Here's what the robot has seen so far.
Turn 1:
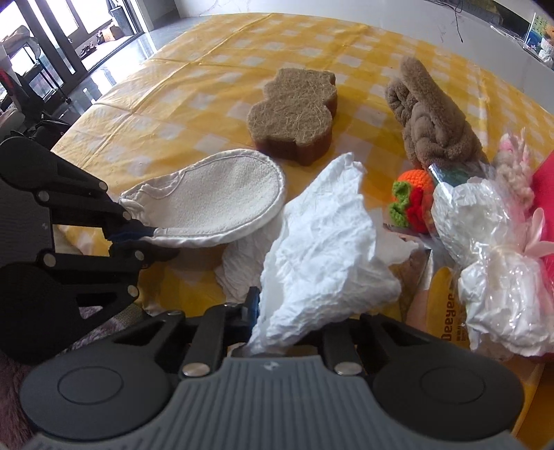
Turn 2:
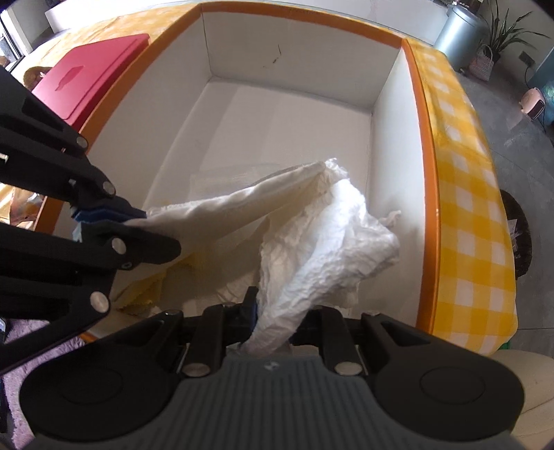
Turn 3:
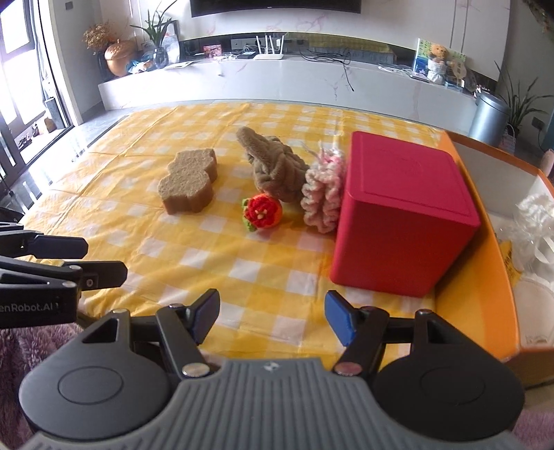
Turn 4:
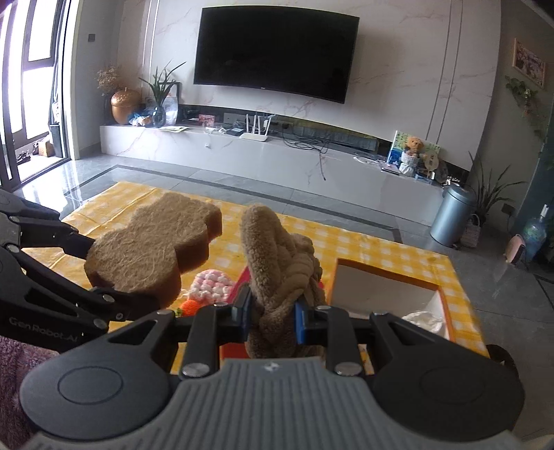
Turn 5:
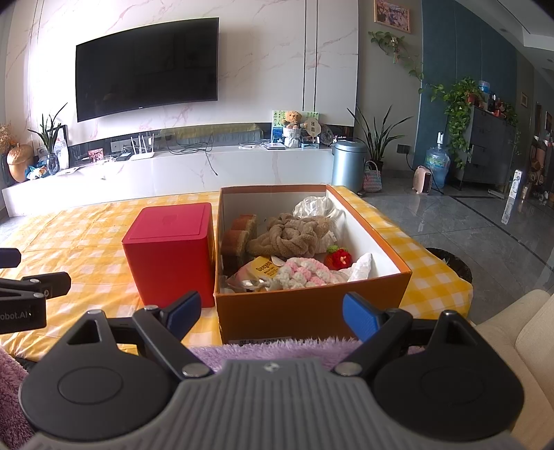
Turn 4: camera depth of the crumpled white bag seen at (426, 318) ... 353mm.
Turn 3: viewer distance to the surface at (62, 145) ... 1665mm.
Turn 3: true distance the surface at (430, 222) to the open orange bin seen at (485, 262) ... 65mm.
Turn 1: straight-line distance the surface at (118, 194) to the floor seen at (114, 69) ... 2019mm.
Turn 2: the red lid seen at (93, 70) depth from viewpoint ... 136mm.
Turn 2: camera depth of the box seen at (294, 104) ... 272mm.
